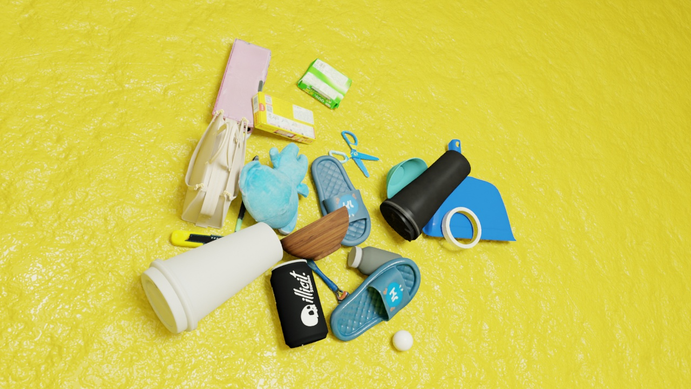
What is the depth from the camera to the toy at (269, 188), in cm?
97.5
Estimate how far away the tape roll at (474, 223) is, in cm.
111.2
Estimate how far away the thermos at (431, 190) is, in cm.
108.2
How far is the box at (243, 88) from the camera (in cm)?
106.8
